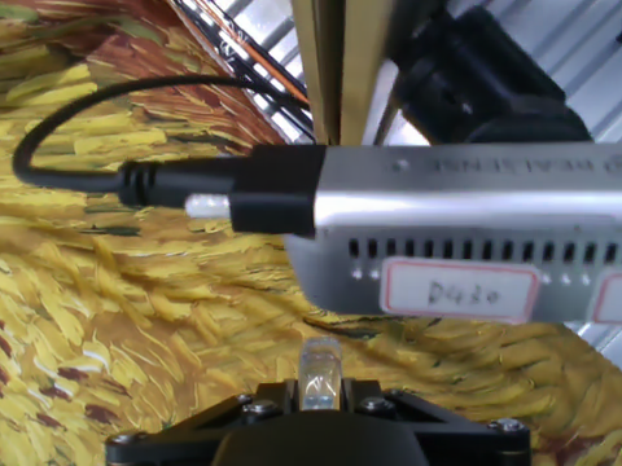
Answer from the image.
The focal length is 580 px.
> Compare the depth of the surface at <414, 56> and the surface at <18, 431>; which is closer to the camera?
surface at <414, 56>
> What's the range from the camera to the surface at <347, 118>, in mm?
192
> depth of the surface at <68, 277>
(Unit: mm)
471
> whats closer to the camera the surface at <555, 344> or the surface at <452, 205>
surface at <452, 205>
> Depth of the surface at <616, 139> from the viewer, in mm?
471
